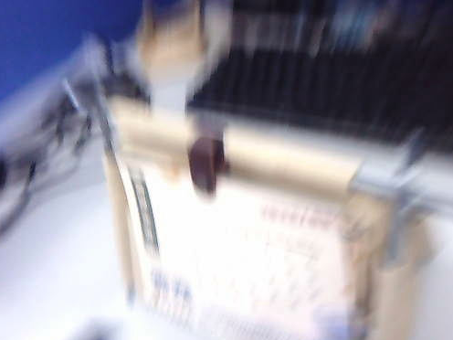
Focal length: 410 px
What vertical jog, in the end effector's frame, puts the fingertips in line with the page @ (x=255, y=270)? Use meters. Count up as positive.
-0.093
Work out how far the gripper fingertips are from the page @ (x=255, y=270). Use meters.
0.140
